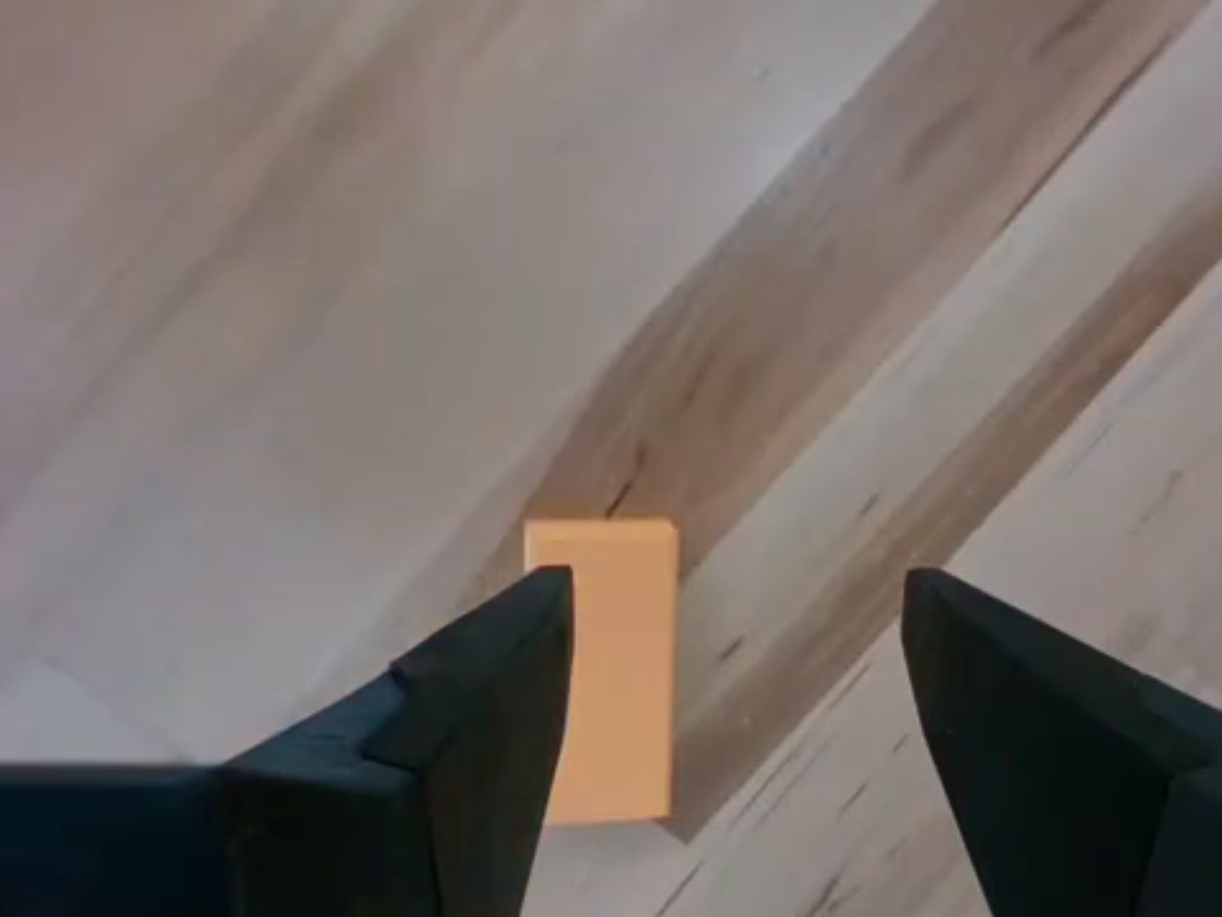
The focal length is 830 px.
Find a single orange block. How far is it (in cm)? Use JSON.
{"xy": [604, 668], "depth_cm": 16.3}
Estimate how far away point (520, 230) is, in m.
0.160
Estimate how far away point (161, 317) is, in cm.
15.1
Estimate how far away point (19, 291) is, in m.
0.147
